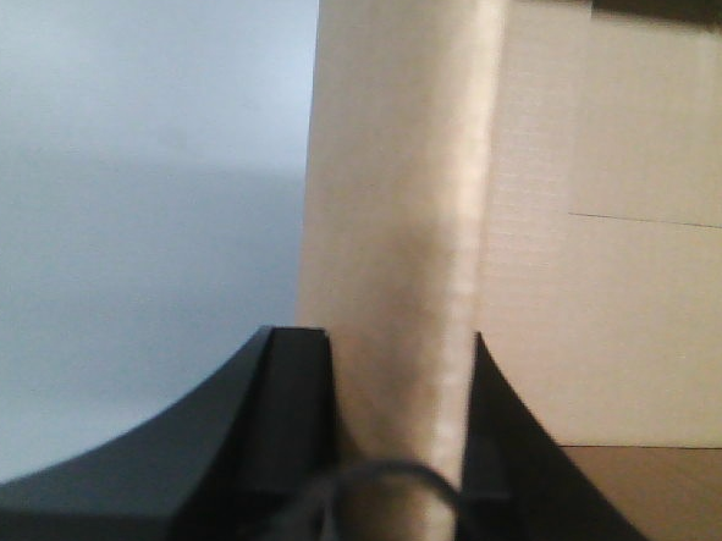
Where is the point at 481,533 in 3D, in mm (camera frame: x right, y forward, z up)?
(14, 72, -30)

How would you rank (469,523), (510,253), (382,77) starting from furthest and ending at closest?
(510,253), (382,77), (469,523)

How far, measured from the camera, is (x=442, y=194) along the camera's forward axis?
7.6 centimetres

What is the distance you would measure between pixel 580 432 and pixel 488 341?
7.9 centimetres

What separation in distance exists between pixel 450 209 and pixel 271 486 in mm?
40

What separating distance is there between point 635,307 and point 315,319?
26.5 centimetres

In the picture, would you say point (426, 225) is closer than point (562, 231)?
Yes

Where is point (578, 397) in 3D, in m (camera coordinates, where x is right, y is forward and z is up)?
(0.122, 0.345, -0.071)

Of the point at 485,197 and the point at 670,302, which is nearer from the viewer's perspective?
the point at 485,197

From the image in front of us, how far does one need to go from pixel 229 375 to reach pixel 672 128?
0.324 metres

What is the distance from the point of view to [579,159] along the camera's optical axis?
32.6 centimetres

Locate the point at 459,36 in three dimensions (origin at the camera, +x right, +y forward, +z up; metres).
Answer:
(0.012, 0.074, 0.029)

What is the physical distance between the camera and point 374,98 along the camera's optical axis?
0.099m

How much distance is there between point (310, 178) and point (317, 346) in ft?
0.244

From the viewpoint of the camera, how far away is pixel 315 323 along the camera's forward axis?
0.133 metres

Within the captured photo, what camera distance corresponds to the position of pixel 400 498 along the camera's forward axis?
0.254ft

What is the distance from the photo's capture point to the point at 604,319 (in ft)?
1.106

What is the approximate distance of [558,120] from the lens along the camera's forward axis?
0.320 metres

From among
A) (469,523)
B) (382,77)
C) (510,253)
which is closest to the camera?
(469,523)

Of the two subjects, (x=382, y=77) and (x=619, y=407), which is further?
(x=619, y=407)

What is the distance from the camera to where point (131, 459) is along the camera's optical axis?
0.066 m

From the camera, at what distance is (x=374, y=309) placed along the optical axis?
0.293 feet
